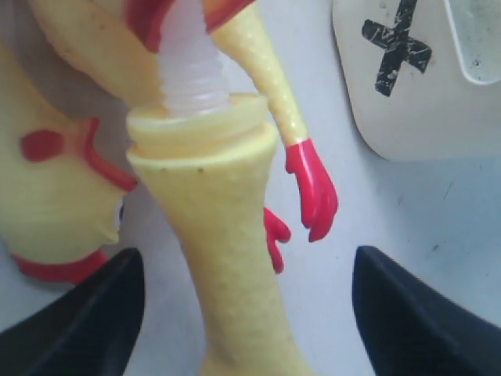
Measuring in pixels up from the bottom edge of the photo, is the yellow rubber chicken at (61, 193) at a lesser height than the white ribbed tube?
yes
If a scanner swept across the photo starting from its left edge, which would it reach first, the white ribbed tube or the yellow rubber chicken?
the yellow rubber chicken
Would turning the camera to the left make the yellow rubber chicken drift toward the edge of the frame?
no
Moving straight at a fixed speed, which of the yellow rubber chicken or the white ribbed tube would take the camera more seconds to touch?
the yellow rubber chicken
